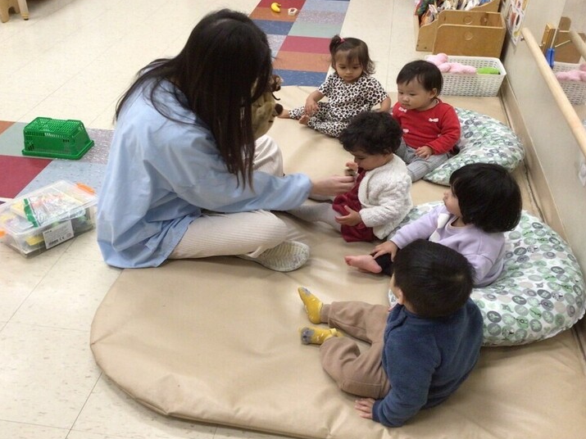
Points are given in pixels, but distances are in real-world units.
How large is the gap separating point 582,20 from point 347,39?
0.91 meters

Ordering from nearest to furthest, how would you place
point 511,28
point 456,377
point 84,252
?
point 456,377 < point 84,252 < point 511,28

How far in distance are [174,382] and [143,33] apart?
10.4ft

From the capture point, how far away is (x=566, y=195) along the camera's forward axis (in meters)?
1.99

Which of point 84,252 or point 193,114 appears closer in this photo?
point 193,114

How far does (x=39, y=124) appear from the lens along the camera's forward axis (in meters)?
2.47

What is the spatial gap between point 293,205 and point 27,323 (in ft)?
2.92

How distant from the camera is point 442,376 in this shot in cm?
130

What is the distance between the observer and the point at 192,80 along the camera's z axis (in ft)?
4.89

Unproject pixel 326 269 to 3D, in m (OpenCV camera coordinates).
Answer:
(0.11, 0.16, 1.85)

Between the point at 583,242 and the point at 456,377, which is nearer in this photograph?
the point at 456,377

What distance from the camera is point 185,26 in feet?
13.5

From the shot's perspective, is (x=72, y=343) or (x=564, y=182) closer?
(x=72, y=343)

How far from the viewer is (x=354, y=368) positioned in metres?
1.41

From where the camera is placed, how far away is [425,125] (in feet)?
7.62

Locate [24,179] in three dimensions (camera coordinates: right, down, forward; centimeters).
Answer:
(-111, -17, 231)

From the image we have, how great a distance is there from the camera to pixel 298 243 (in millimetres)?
1866

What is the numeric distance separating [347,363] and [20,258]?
3.98 ft

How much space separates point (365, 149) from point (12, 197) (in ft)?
4.62

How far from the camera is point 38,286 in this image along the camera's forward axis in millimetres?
1812

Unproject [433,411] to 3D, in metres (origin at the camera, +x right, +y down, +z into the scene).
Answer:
(0.35, 0.48, 1.40)

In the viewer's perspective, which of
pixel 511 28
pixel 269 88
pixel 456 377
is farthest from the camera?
pixel 511 28

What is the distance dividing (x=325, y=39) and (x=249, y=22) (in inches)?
99.3
